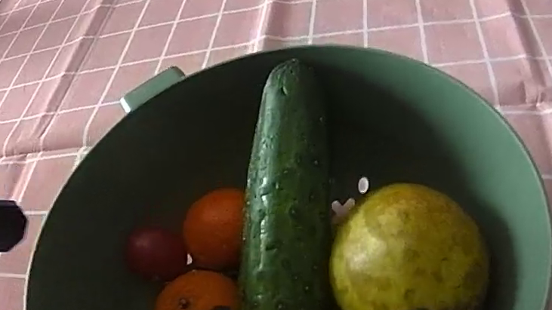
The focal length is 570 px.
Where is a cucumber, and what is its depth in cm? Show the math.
Pixel: (286, 221)
Opposite edges: (241, 246), (330, 245)
Apparent span = sqrt((330 - 241)^2 + (246 - 245)^2) = 89 px
True span: about 3.6 cm
Depth = focal length * true span / apparent span = 570 * 3.6 / 89 = 23.1 cm
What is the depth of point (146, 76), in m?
0.395
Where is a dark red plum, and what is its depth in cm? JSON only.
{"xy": [154, 251], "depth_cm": 24.9}
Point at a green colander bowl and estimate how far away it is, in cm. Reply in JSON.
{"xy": [543, 206], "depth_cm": 17.8}
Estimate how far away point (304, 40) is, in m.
0.385
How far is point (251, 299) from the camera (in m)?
0.220
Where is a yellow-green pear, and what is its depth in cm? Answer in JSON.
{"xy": [411, 259], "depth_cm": 19.8}
